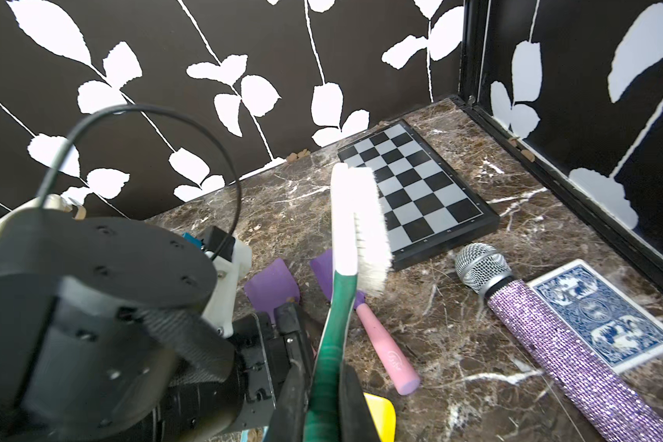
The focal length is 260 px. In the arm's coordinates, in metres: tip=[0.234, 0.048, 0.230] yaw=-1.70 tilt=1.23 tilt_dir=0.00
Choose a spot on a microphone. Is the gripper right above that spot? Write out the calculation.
Microphone: at (625, 420)
Spot straight below the gripper: (321, 376)
Error right in the image: about 0.168 m
Error up in the image: about 0.008 m, ignoring height (the point only appears below the landing spot because of the viewpoint)
Image right, in the arm's axes = (cos(yaw), sin(yaw)) = (cos(-1.70), sin(-1.70)) = (-0.129, -0.992)
Image up, in the arm's axes = (-sin(yaw), cos(yaw)) = (0.992, -0.129)
Move = error right * image right + error up * image up = 0.168 * (-0.129, -0.992) + 0.008 * (0.992, -0.129) = (-0.014, -0.168) m
Target = tip + move = (0.234, 0.048) + (-0.014, -0.168) = (0.220, -0.120) m
Length of the move = sqrt((-0.014)^2 + (-0.168)^2) = 0.169 m
Lined up (within 0.02 m)? 0.169 >= 0.02, so no
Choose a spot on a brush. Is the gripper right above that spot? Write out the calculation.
Brush: at (362, 257)
Spot straight below the gripper: (321, 376)
Error right in the image: about 0.019 m
Error up in the image: about 0.048 m
Image right, in the arm's axes = (cos(yaw), sin(yaw)) = (cos(-1.70), sin(-1.70)) = (-0.129, -0.992)
Image up, in the arm's axes = (-sin(yaw), cos(yaw)) = (0.992, -0.129)
Move = error right * image right + error up * image up = 0.019 * (-0.129, -0.992) + 0.048 * (0.992, -0.129) = (0.045, -0.025) m
Target = tip + move = (0.234, 0.048) + (0.045, -0.025) = (0.279, 0.023) m
Length of the move = sqrt(0.045^2 + (-0.025)^2) = 0.051 m
Lined up (within 0.02 m)? 0.051 >= 0.02, so no
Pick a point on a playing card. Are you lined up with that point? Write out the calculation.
Playing card: at (625, 335)
Spot straight below the gripper: (321, 376)
Error right in the image: about 0.213 m
Error up in the image: about 0.067 m
Image right, in the arm's axes = (cos(yaw), sin(yaw)) = (cos(-1.70), sin(-1.70)) = (-0.129, -0.992)
Image up, in the arm's axes = (-sin(yaw), cos(yaw)) = (0.992, -0.129)
Move = error right * image right + error up * image up = 0.213 * (-0.129, -0.992) + 0.067 * (0.992, -0.129) = (0.039, -0.220) m
Target = tip + move = (0.234, 0.048) + (0.039, -0.220) = (0.273, -0.172) m
Length of the move = sqrt(0.039^2 + (-0.220)^2) = 0.223 m
Lined up (within 0.02 m)? 0.223 >= 0.02, so no
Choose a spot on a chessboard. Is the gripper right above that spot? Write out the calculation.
Chessboard: at (437, 214)
Spot straight below the gripper: (321, 376)
Error right in the image: about 0.099 m
Error up in the image: about 0.231 m
Image right, in the arm's axes = (cos(yaw), sin(yaw)) = (cos(-1.70), sin(-1.70)) = (-0.129, -0.992)
Image up, in the arm's axes = (-sin(yaw), cos(yaw)) = (0.992, -0.129)
Move = error right * image right + error up * image up = 0.099 * (-0.129, -0.992) + 0.231 * (0.992, -0.129) = (0.216, -0.128) m
Target = tip + move = (0.234, 0.048) + (0.216, -0.128) = (0.450, -0.080) m
Length of the move = sqrt(0.216^2 + (-0.128)^2) = 0.251 m
Lined up (within 0.02 m)? 0.251 >= 0.02, so no
